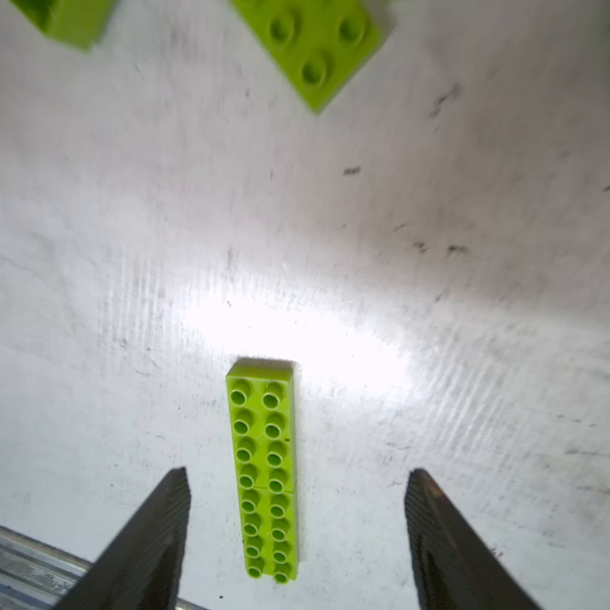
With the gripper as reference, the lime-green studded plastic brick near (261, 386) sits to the left.
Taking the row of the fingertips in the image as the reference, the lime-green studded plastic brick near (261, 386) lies above it.
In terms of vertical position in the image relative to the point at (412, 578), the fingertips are further up.
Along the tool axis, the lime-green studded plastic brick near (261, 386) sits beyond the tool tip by 6.1 centimetres.
